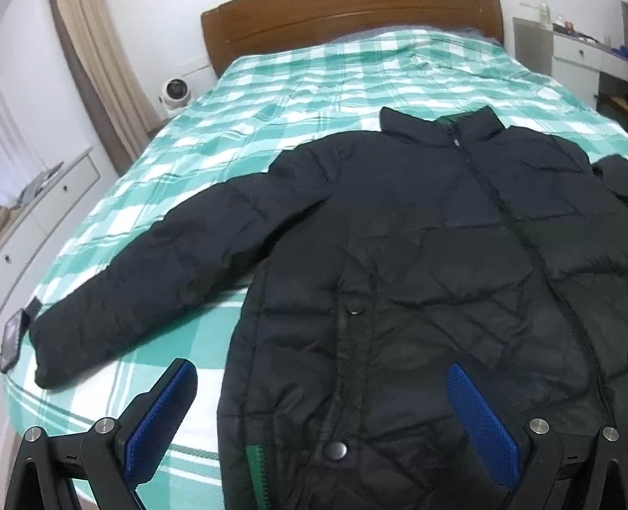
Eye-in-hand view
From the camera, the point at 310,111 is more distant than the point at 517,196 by 0.442 m.
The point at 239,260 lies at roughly 0.296 m from the camera.
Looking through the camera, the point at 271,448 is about 0.161 m away.
